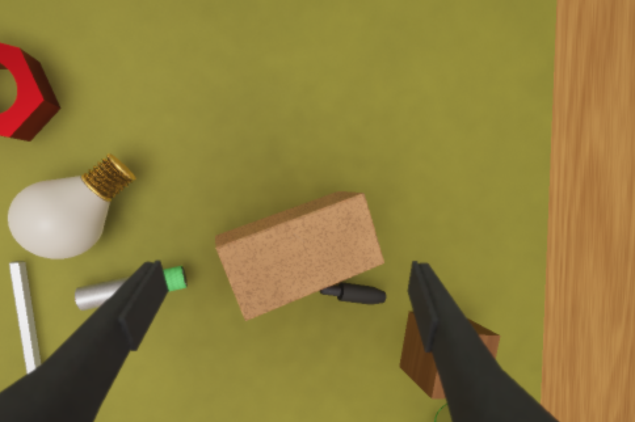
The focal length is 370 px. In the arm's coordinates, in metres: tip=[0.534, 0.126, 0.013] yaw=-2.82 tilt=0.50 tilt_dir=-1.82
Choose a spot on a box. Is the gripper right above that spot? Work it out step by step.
Box: pixel (298, 252)
Where the gripper would land: (264, 247)
Offset right in the image ≈ 0.014 m
Offset up in the image ≈ -0.003 m
Image right, in the arm's axes = (cos(yaw), sin(yaw)) = (cos(-2.82), sin(-2.82)) = (-0.949, -0.316)
Image up, in the arm's axes = (-sin(yaw), cos(yaw)) = (0.316, -0.949)
Move = offset right × image right + offset up × image up = 0.014 × (-0.949, -0.316) + (-0.003) × (0.316, -0.949) = (-0.014, -0.002) m
Goal = tip + move = (0.534, 0.126) + (-0.014, -0.002) = (0.520, 0.124) m
Distance to move = √((-0.014)² + (-0.002)²) = 0.014 m
Lined up (within 0.02 m)? 0.014 < 0.02, so yes
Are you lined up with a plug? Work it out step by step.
Plug: pixel (356, 294)
Where the gripper would land: (264, 247)
Offset right in the image ≈ 0.050 m
Offset up in the image ≈ -0.031 m
Image right, in the arm's axes = (cos(yaw), sin(yaw)) = (cos(-2.82), sin(-2.82)) = (-0.949, -0.316)
Image up, in the arm's axes = (-sin(yaw), cos(yaw)) = (0.316, -0.949)
Move = offset right × image right + offset up × image up = 0.050 × (-0.949, -0.316) + (-0.031) × (0.316, -0.949) = (-0.057, 0.014) m
Goal = tip + move = (0.534, 0.126) + (-0.057, 0.014) = (0.477, 0.140) m
Distance to move = √((-0.057)² + 0.014²) = 0.059 m
Lined up (within 0.02 m)? 0.059 ≥ 0.02, so no
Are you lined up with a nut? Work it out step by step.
Nut: pixel (29, 80)
Where the gripper would land: (264, 247)
Offset right in the image ≈ -0.082 m
Offset up in the image ≈ 0.062 m
Image right, in the arm's axes = (cos(yaw), sin(yaw)) = (cos(-2.82), sin(-2.82)) = (-0.949, -0.316)
Image up, in the arm's axes = (-sin(yaw), cos(yaw)) = (0.316, -0.949)
Move = offset right × image right + offset up × image up = -0.082 × (-0.949, -0.316) + 0.062 × (0.316, -0.949) = (0.097, -0.033) m
Goal = tip + move = (0.534, 0.126) + (0.097, -0.033) = (0.631, 0.093) m
Distance to move = √(0.097² + (-0.033)²) = 0.102 m
Lined up (within 0.02 m)? 0.102 ≥ 0.02, so no
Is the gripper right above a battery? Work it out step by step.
Battery: pixel (106, 287)
Where the gripper would land: (264, 247)
Offset right in the image ≈ -0.065 m
Offset up in the image ≈ -0.019 m
Image right, in the arm's axes = (cos(yaw), sin(yaw)) = (cos(-2.82), sin(-2.82)) = (-0.949, -0.316)
Image up, in the arm's axes = (-sin(yaw), cos(yaw)) = (0.316, -0.949)
Move = offset right × image right + offset up × image up = -0.065 × (-0.949, -0.316) + (-0.019) × (0.316, -0.949) = (0.056, 0.039) m
Goal = tip + move = (0.534, 0.126) + (0.056, 0.039) = (0.590, 0.165) m
Distance to move = √(0.056² + 0.039²) = 0.068 m
Lined up (within 0.02 m)? 0.068 ≥ 0.02, so no
